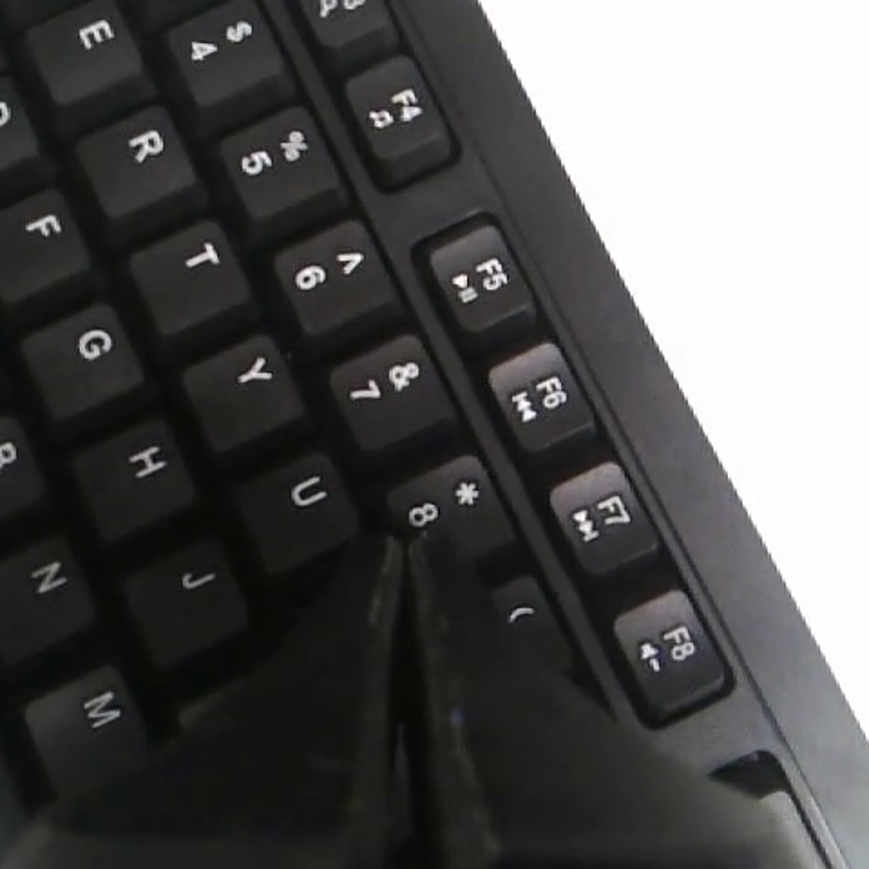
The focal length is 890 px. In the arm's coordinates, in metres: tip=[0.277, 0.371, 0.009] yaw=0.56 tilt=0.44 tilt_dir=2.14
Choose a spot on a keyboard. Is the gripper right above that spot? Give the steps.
Keyboard: pixel (190, 290)
Where the gripper would land: (403, 642)
Offset right in the image ~ -0.032 m
Offset up in the image ~ 0.049 m
Image right, in the arm's axes = (cos(yaw), sin(yaw)) = (cos(0.56), sin(0.56)) = (0.847, 0.531)
Image up, in the arm's axes = (-sin(yaw), cos(yaw)) = (-0.531, 0.847)
Move = offset right * image right + offset up * image up = -0.032 * (0.847, 0.531) + 0.049 * (-0.531, 0.847) = (-0.053, 0.025) m
Target = tip + move = (0.277, 0.371) + (-0.053, 0.025) = (0.224, 0.396) m
Distance to move = sqrt((-0.053)**2 + 0.025**2) = 0.059 m
Lined up (within 0.02 m)? 0.059 >= 0.02, so no
